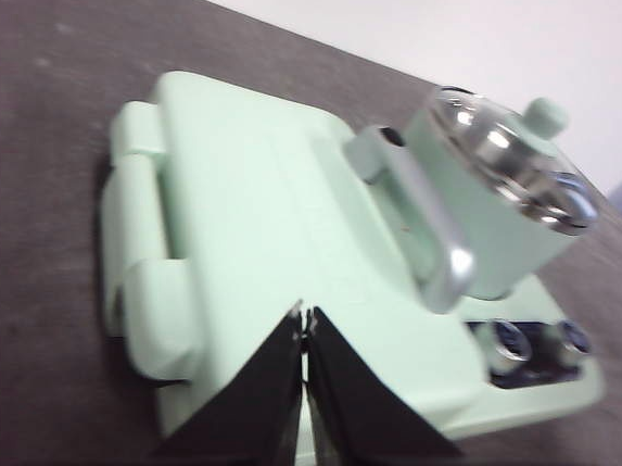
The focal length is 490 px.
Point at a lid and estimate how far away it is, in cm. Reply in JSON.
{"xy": [507, 148], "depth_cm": 34.9}
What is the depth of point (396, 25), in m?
0.84
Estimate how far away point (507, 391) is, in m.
0.32
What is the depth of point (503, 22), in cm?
91.6
